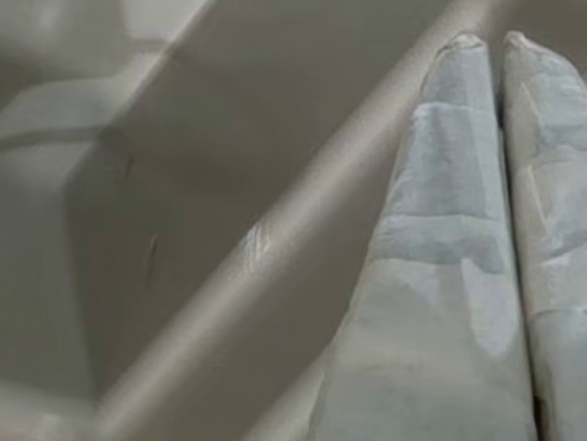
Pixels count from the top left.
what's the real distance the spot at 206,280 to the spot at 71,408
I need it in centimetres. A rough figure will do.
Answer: 8 centimetres
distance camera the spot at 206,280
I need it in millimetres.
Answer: 387 millimetres
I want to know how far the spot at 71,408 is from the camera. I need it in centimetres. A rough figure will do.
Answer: 42 centimetres
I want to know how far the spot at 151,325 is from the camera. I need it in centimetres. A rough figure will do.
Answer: 40 centimetres
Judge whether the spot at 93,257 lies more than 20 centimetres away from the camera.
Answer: Yes
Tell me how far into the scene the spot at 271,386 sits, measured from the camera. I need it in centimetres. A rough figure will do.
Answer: 35 centimetres
